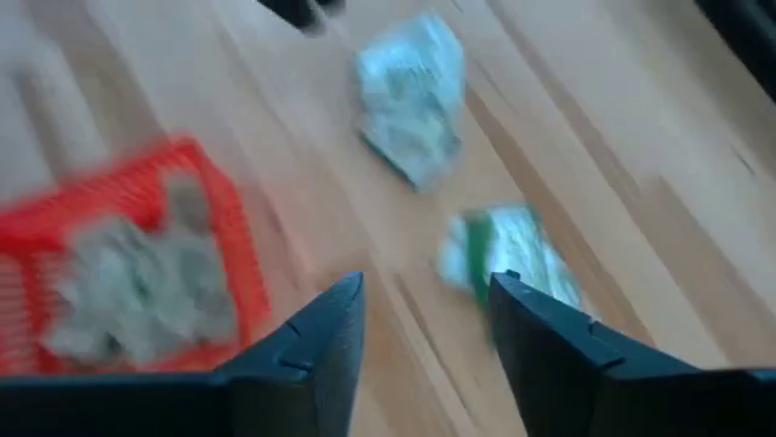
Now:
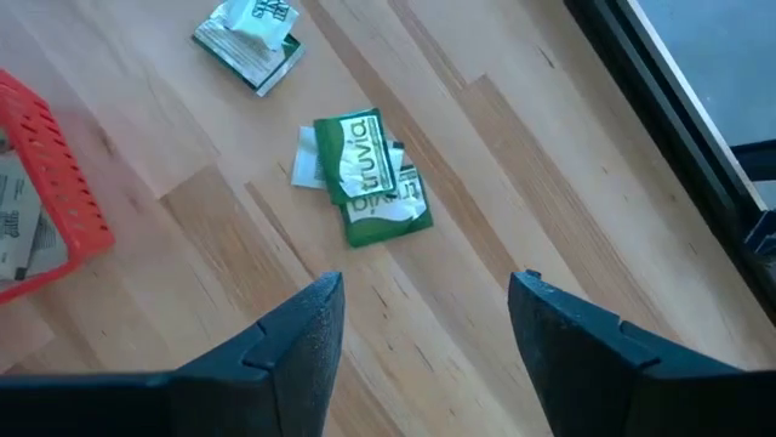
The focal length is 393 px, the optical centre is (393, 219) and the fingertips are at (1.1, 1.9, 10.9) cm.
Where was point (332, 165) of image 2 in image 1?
[480, 263]
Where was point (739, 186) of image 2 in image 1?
out of view
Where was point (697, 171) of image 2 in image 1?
out of view
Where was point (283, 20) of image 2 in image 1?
[443, 121]
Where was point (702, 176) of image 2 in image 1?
out of view
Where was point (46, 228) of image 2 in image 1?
[225, 302]
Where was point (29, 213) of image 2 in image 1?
[215, 288]
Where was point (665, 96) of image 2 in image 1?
out of view
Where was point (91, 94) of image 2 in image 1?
[269, 178]
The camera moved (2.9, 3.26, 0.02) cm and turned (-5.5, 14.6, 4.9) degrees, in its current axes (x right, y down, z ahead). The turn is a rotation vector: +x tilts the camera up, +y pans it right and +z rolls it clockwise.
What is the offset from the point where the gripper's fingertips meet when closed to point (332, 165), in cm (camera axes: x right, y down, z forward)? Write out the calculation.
In image 1: (480, 263)
Lens distortion: small
With the camera's turn undone = (480, 263) rotated by (5.5, -14.6, -4.9) degrees = (380, 221)
Disparity in y = 221 − 165 = 56 px
Pixels from centre = 221 − 219 = 2 px
Depth = (focal length × move down − pixels from centre × move ahead) / disparity = (393 × 3.26 − 2 × 0.02) / 56 = (1281.18 − 0.04) / 56 = 1281.14 / 56 = 22.9 cm
Right of the camera = (x − centre x) × depth / focal length = (332 − 393) × 22.9 / 393 = -3.6 cm
Down from the camera = (y − centre y) × depth / focal length = (165 − 219) × 22.9 / 393 = -3.1 cm
From the fingertips = (right, down, depth) − fingertips = (-3.6, -3.1, 22.9) − (1.1, 1.9, 10.9) = (-4.7, -5.0, 12.0) cm
Would the fingertips close on that exact spot? no
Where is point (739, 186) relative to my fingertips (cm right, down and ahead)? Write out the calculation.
In image 1: out of view, so can't triangulate
Depth by eye ≈ 24.7 cm
Right of the camera ≈ 22.0 cm
Down from the camera ≈ -2.1 cm
From the fingertips = (right, down, depth) − fingertips = (22.0, -2.1, 24.7) − (1.1, 1.9, 10.9) = (20.9, -4.0, 13.8) cm
Would the fingertips close on that exact spot? no
